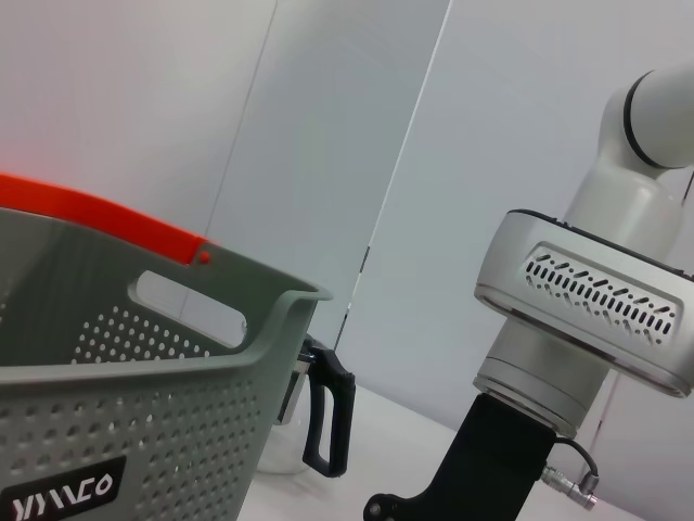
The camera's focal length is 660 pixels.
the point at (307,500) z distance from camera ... 57.2cm
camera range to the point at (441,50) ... 99.5cm
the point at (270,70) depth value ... 68.6cm
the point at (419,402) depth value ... 98.0cm
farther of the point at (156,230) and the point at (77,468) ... the point at (156,230)
